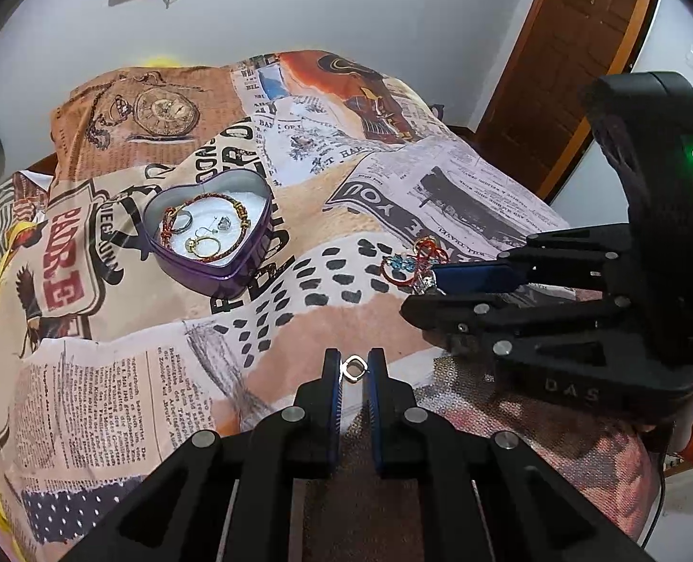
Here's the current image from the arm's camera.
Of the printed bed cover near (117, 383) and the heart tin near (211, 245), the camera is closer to the printed bed cover.
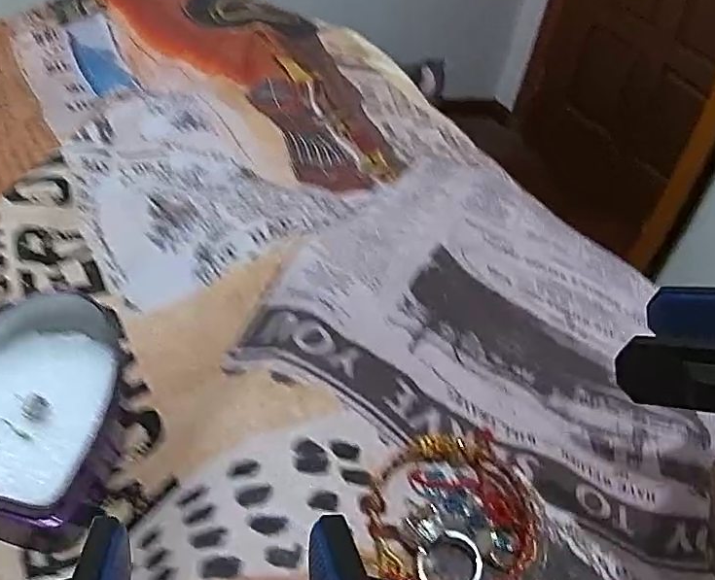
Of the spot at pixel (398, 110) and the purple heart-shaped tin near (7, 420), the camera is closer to the purple heart-shaped tin near (7, 420).
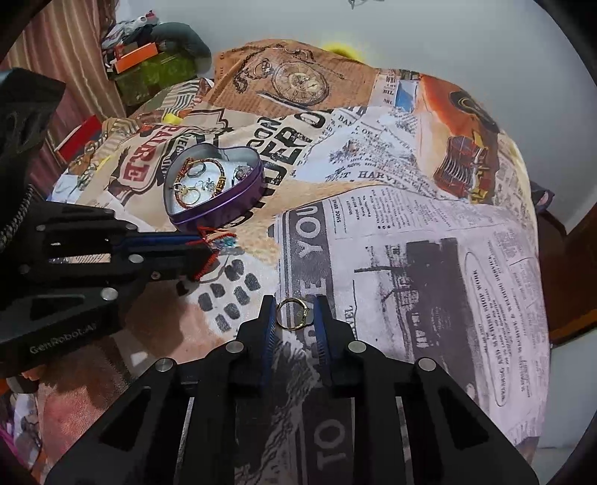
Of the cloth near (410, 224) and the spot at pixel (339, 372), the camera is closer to the spot at pixel (339, 372).
